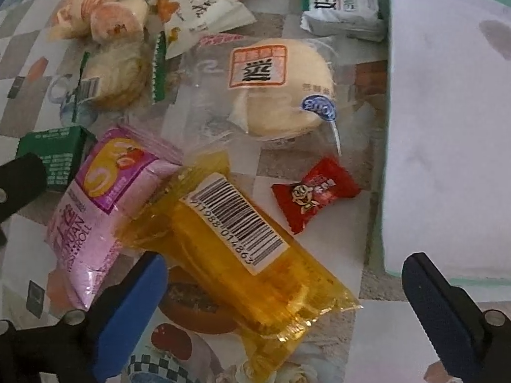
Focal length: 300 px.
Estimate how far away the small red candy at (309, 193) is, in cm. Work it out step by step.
Physical size ~ 4.1 cm
Edges: (282, 211), (345, 170)
Size in the image = sqrt((345 - 282)**2 + (211 - 170)**2) = 75 px
Distance from the camera = focal length * physical size / size in the image = 300 * 4.1 / 75 = 16.4 cm
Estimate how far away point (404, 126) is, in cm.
17.6
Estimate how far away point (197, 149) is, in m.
0.180
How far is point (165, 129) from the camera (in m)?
0.185
